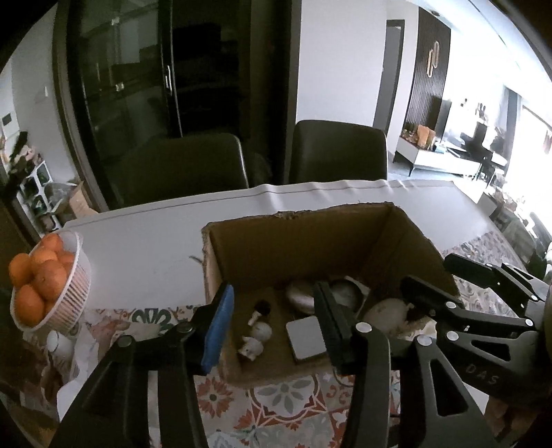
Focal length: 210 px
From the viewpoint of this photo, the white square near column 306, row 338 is 0.240 meters away.
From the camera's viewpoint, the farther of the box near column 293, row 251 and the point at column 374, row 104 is the point at column 374, row 104.
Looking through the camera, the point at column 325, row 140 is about 0.658 meters away.
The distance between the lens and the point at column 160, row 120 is 1.059 meters.
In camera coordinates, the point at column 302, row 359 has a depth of 0.221 meters.
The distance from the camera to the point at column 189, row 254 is 0.365 meters.
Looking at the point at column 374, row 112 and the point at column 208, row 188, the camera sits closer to the point at column 208, row 188.
